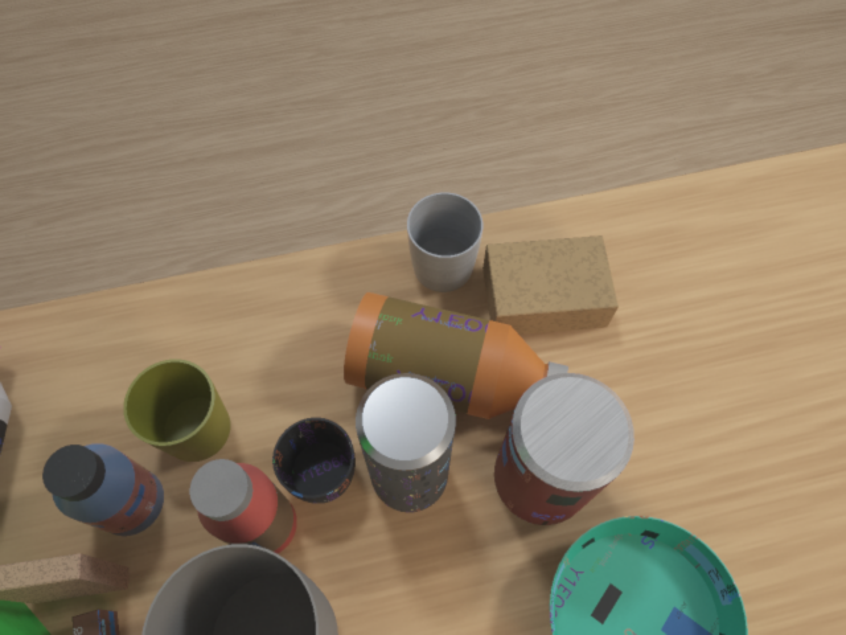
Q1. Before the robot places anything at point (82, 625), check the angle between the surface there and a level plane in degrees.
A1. 0

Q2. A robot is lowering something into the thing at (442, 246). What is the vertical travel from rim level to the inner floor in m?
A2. 0.06

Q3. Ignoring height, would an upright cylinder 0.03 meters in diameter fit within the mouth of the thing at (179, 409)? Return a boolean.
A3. True

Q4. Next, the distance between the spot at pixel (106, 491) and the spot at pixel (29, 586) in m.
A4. 0.06

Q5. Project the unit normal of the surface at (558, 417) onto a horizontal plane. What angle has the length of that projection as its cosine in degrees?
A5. 90

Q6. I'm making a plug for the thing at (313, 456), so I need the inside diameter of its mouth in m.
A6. 0.05

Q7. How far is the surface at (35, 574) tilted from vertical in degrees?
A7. 90

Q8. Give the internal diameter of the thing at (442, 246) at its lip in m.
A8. 0.05

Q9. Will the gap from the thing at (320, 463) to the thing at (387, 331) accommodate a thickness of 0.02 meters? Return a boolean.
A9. True

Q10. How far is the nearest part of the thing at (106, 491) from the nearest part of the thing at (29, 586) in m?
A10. 0.02

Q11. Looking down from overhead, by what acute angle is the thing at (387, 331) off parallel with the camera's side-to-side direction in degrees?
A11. 15

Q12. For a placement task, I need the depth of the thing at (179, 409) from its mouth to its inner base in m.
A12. 0.06

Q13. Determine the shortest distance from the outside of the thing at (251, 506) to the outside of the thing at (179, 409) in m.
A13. 0.03

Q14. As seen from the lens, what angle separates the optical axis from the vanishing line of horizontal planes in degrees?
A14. 65

